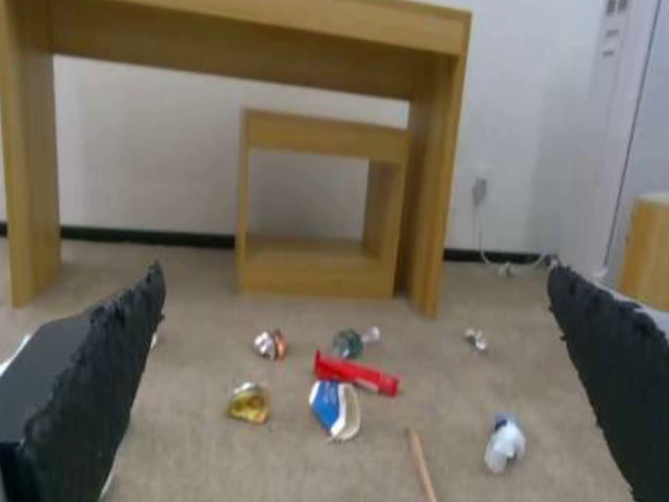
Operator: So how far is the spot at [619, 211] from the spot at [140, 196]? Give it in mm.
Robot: Approx. 1909 mm
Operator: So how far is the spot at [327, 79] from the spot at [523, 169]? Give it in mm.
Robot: Approx. 1132 mm
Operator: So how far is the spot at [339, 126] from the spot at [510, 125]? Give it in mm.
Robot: Approx. 1065 mm
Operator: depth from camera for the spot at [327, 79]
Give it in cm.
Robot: Approx. 174.3 cm
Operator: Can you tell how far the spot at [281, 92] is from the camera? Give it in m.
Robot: Approx. 2.003 m
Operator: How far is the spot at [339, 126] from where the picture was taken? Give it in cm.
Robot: Approx. 159.9 cm
